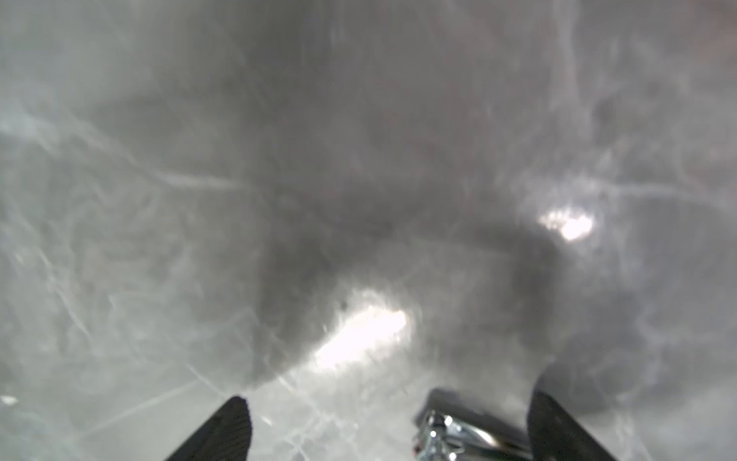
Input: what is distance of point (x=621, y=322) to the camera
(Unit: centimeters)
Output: Its depth is about 8.6 cm.
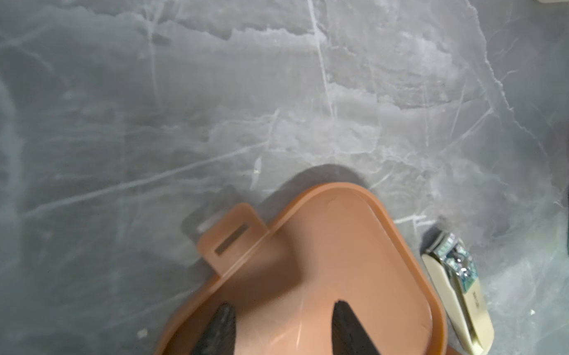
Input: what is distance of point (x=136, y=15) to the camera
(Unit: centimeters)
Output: Its depth is about 7.7 cm.
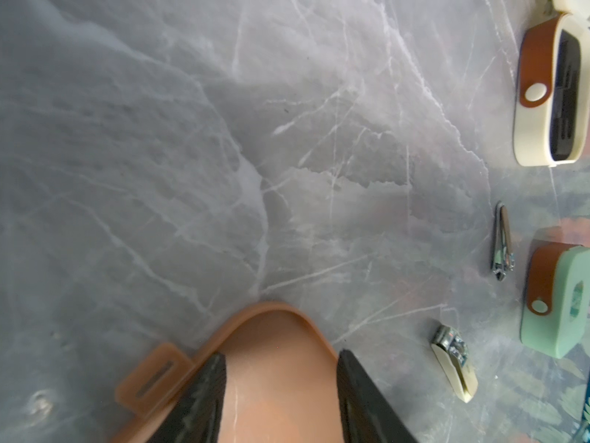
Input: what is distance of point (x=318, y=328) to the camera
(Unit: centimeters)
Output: Its depth is about 12.2 cm.
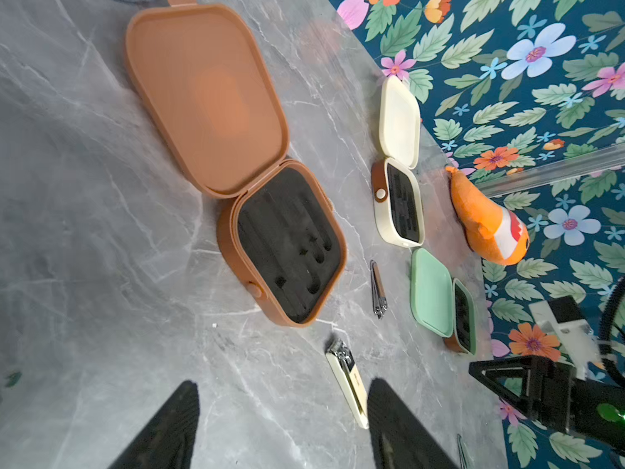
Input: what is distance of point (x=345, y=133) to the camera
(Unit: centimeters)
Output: Its depth is about 34.3 cm.
